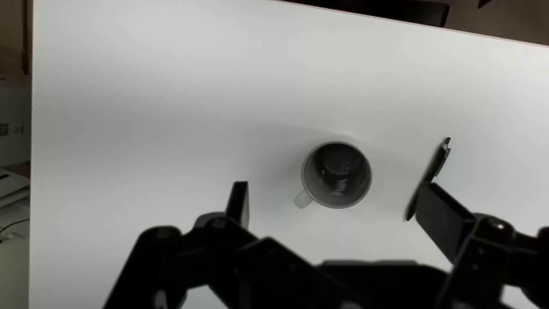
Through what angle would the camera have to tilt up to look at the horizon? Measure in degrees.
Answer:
72 degrees.
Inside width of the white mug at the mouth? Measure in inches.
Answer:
3.1 inches.
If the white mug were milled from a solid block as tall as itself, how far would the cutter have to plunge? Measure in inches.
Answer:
4.8 inches.
